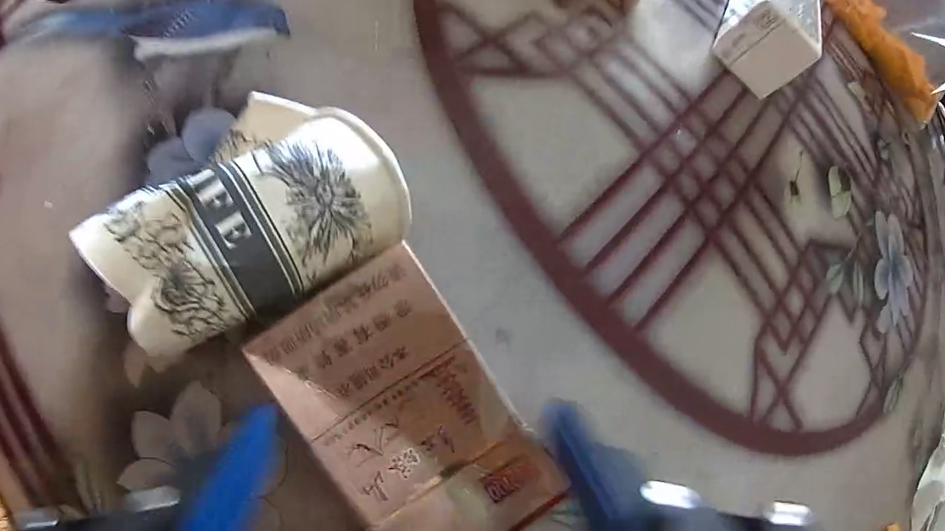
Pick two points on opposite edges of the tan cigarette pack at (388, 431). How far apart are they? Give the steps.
True size ~ 4.9 cm
Opposite edges: (328, 473), (485, 367)
Size in the image = sqrt((485 - 328)**2 + (473 - 367)**2) = 189 px
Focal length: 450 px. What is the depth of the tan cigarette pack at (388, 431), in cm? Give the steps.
Distance = focal length * true size / size in the image = 450 * 4.9 / 189 = 11.7 cm
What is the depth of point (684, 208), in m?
0.153
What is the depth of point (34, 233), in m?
0.143
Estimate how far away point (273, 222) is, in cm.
10.4
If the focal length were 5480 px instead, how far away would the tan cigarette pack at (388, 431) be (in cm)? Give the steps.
Distance = focal length * true size / size in the image = 5480 * 4.9 / 189 = 142.1 cm
